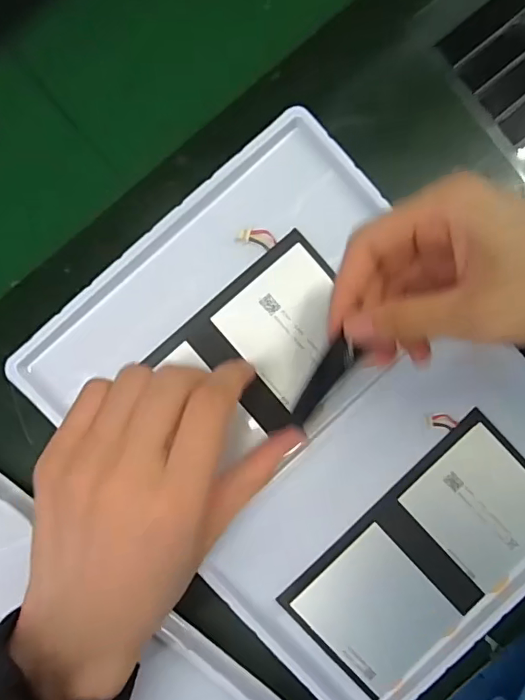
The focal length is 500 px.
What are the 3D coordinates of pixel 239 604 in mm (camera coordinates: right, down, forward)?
(-14, 158, 293)

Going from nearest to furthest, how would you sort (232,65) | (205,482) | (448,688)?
(205,482) → (448,688) → (232,65)

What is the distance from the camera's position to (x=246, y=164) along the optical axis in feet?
1.039

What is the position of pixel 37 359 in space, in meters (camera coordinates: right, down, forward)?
(-0.132, 0.009, 0.313)

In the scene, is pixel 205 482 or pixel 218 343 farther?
pixel 218 343

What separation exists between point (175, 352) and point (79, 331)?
0.058 metres

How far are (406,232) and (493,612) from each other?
0.785ft

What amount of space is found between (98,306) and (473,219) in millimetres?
218

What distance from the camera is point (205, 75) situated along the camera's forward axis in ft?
1.178

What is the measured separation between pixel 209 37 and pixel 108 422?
279 mm

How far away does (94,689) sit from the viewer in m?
0.201

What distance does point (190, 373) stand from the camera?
8.80 inches

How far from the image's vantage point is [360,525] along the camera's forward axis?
30.1 cm

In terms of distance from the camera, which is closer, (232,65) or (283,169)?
(283,169)

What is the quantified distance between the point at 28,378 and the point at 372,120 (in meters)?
0.275

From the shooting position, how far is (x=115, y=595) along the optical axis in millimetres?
198

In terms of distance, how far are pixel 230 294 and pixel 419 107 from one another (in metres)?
0.179

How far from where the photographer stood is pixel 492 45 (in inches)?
13.41

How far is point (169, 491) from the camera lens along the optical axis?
0.194 meters

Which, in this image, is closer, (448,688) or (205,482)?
(205,482)

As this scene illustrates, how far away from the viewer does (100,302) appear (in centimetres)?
31.8

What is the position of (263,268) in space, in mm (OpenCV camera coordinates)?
(2, -47, 317)

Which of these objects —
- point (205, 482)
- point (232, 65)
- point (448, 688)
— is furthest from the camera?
point (232, 65)
